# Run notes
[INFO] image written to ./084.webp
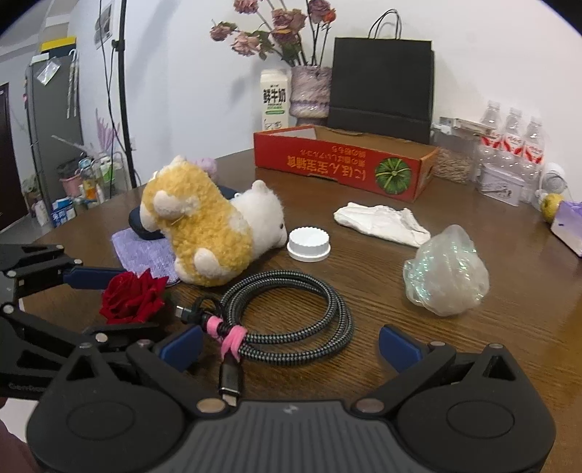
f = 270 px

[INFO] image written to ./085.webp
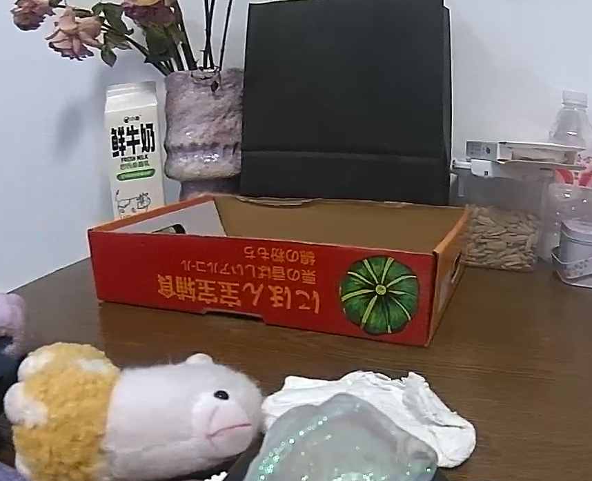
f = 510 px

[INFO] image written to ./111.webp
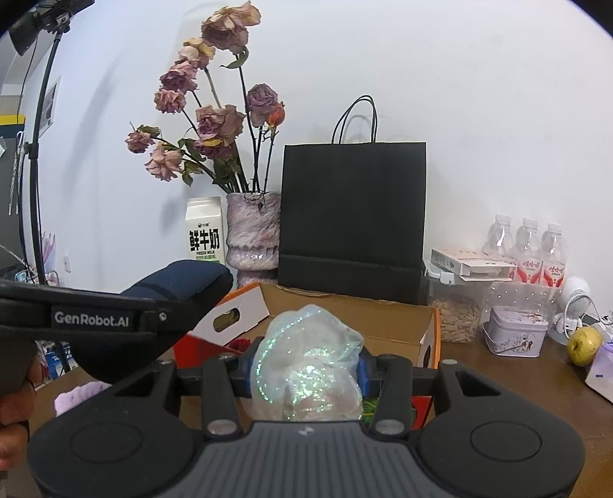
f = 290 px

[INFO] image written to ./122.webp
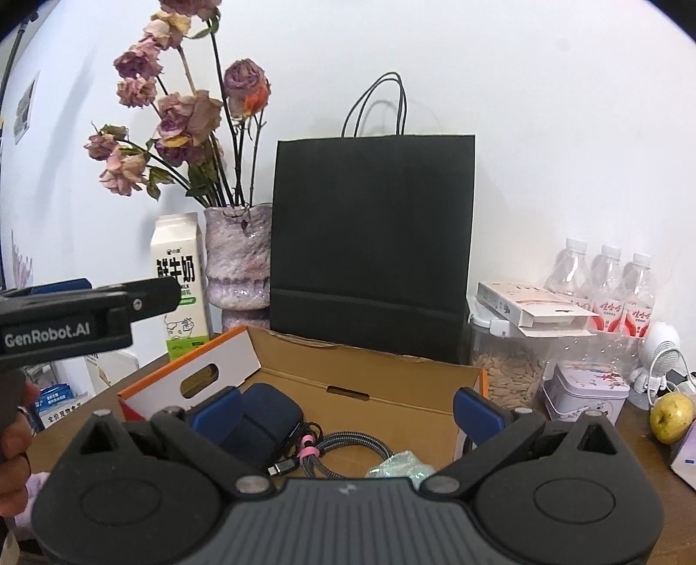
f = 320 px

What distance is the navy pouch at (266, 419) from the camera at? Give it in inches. 11.7 inches
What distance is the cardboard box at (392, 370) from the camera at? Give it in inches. 15.0 inches
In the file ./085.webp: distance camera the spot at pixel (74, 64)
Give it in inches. 33.6 inches
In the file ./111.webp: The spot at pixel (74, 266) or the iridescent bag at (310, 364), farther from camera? the spot at pixel (74, 266)
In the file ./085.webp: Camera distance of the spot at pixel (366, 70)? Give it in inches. 22.4 inches
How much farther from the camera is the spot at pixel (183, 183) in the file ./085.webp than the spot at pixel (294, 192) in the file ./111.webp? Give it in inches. 8.0 inches
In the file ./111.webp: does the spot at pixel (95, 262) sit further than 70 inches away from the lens no
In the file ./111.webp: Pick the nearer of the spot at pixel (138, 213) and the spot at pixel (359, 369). the spot at pixel (359, 369)
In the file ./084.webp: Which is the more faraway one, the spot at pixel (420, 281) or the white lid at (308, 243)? the white lid at (308, 243)
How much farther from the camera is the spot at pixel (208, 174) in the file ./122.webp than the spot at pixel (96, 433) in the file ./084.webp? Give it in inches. 13.6 inches
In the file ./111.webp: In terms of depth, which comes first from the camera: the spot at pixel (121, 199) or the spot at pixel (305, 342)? the spot at pixel (305, 342)
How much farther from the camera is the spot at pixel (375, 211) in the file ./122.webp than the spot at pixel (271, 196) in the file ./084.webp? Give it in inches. 4.4 inches
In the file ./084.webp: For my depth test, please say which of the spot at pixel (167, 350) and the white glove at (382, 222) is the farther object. the white glove at (382, 222)
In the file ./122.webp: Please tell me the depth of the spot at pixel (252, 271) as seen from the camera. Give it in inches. 16.7 inches
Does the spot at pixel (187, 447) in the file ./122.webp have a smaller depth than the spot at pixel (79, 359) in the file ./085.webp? yes
